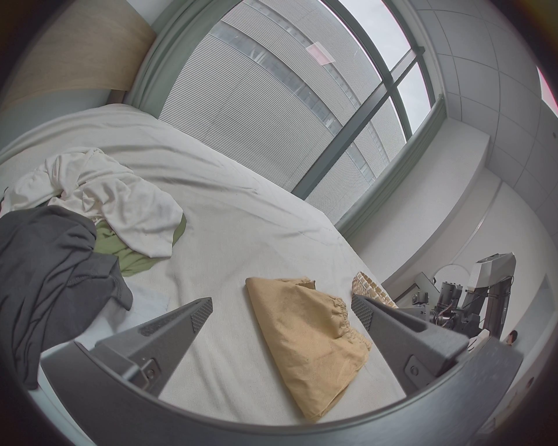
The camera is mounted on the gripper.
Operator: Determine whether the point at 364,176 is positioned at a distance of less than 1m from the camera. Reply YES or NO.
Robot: NO
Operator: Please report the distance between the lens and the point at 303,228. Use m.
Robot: About 0.745m
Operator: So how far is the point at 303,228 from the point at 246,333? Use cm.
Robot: About 59.0cm
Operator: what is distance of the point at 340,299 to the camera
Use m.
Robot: About 0.348m
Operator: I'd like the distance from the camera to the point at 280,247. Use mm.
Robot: About 465mm
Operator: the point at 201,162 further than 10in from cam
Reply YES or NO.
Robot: YES
